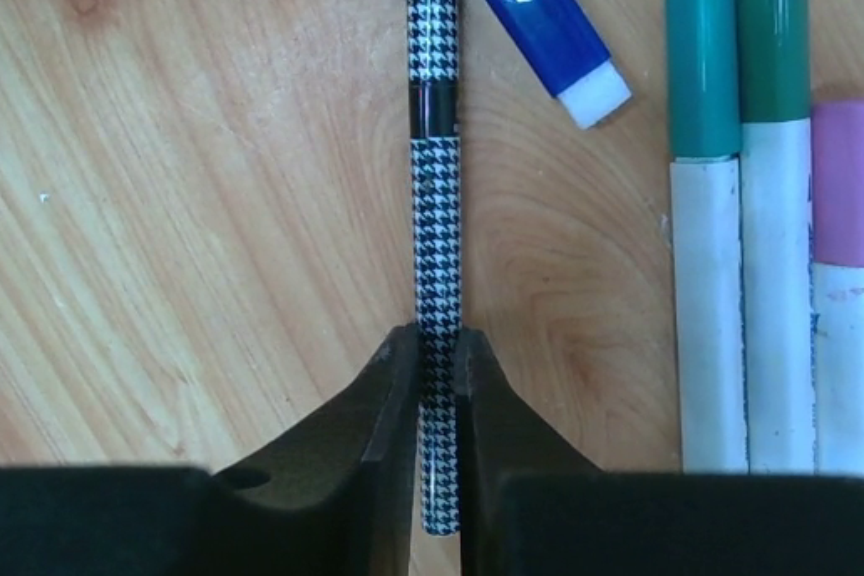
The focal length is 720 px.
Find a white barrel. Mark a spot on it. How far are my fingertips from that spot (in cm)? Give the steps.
Where the fingertips would meet: at (439, 348), depth ≈ 14.9 cm
White barrel: at (704, 183), depth ≈ 13.1 cm
Forward = object depth − fingertip depth = 13.1 − 14.9 = -1.8 cm
Right of the fingertips ≈ 4.9 cm
Down from the fingertips ≈ -3.2 cm
Distance = √(forward² + right² + down²) = √((-1.8)² + 4.9² + (-3.2)²) = 6.1 cm
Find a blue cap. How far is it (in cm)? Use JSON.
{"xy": [531, 2], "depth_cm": 12.6}
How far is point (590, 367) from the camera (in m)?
0.15
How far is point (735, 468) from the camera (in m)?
0.14
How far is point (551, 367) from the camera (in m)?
0.15
